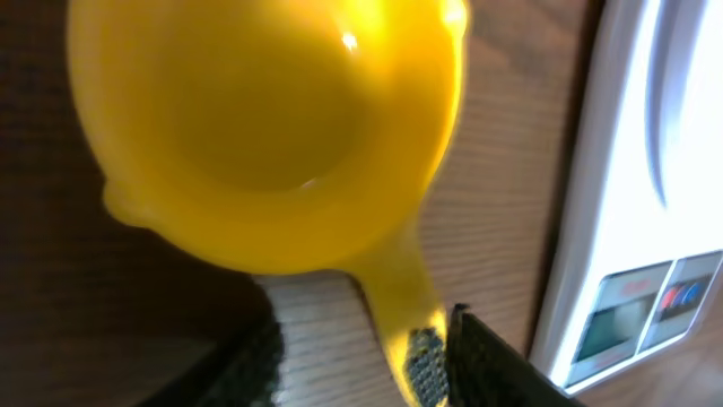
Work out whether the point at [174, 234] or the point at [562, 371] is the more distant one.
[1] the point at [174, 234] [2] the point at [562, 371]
[2]
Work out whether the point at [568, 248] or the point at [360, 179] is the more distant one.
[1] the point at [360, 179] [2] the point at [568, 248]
[2]
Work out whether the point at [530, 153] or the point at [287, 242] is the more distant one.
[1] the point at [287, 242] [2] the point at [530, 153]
[2]
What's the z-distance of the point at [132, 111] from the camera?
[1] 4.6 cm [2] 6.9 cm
[2]
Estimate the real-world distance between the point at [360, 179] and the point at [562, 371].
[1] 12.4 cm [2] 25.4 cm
[1]
